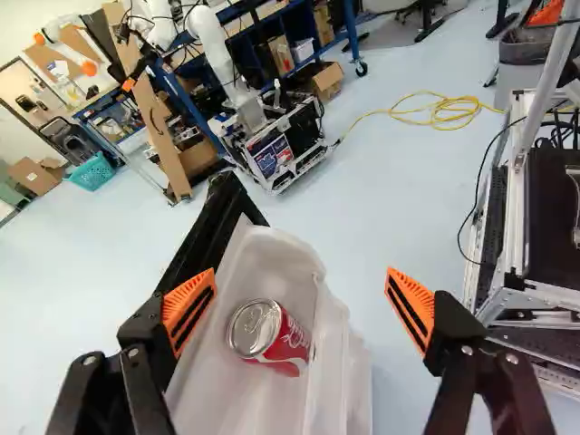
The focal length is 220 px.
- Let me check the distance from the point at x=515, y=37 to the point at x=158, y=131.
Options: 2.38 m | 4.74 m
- 2.38 m
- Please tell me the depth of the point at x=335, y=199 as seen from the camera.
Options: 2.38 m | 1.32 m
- 1.32 m
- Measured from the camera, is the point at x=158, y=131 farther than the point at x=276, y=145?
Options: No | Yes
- Yes
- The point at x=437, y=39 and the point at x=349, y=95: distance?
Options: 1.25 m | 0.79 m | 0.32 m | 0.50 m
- 1.25 m
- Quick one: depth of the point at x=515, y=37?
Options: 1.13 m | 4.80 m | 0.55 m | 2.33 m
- 1.13 m
